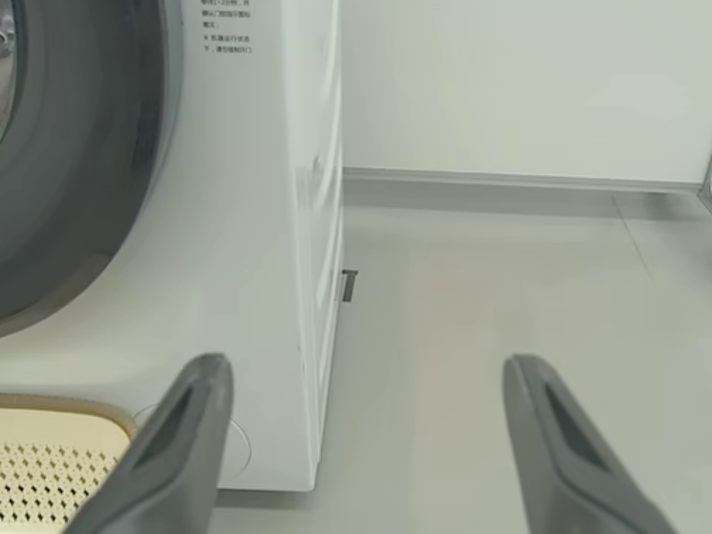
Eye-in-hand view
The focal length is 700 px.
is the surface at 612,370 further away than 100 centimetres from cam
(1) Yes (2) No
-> (2) No
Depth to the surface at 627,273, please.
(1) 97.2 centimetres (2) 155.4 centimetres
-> (1) 97.2 centimetres
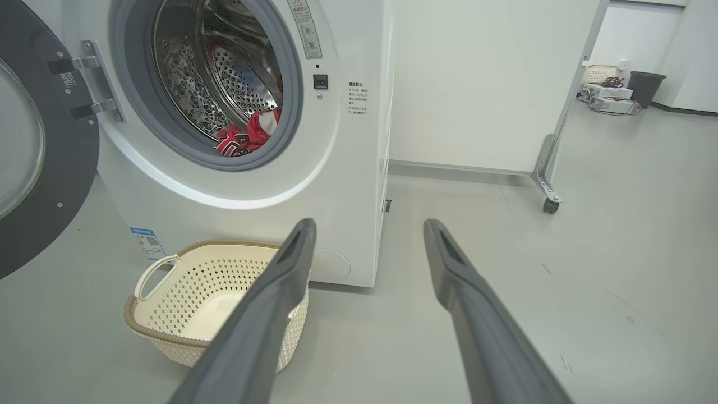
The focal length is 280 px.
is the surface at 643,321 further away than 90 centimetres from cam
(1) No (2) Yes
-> (1) No
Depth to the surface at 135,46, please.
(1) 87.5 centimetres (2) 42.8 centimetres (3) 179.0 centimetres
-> (2) 42.8 centimetres
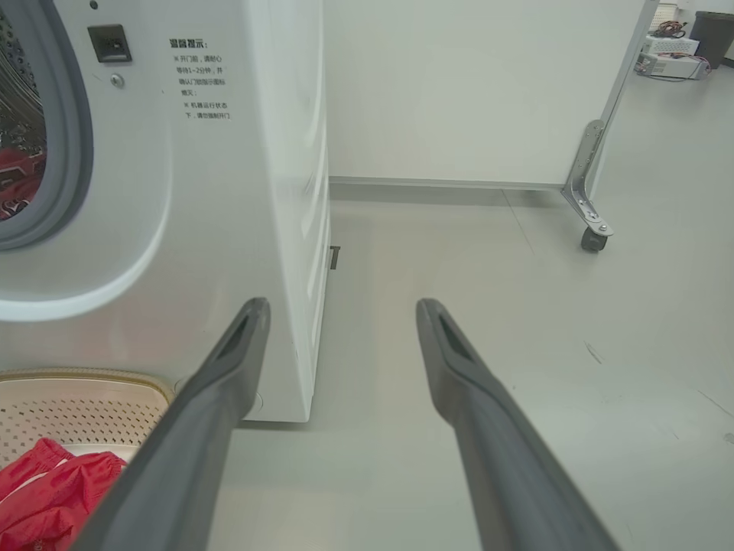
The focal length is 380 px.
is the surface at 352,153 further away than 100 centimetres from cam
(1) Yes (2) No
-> (2) No
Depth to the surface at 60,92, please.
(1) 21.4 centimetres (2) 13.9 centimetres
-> (1) 21.4 centimetres
